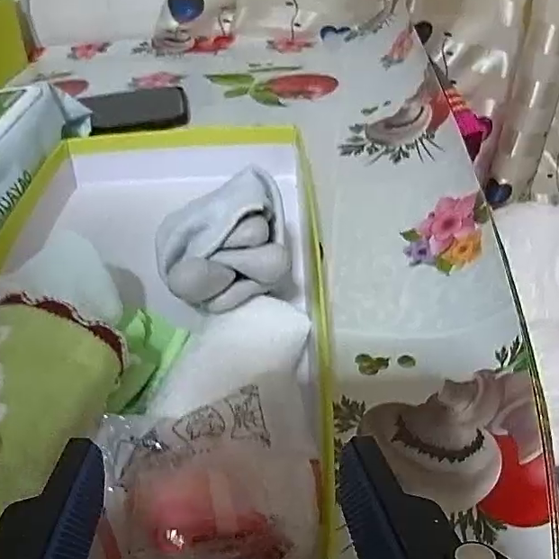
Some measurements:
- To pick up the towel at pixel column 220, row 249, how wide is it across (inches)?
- ~2.1 inches
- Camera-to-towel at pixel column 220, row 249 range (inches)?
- ~8.4 inches
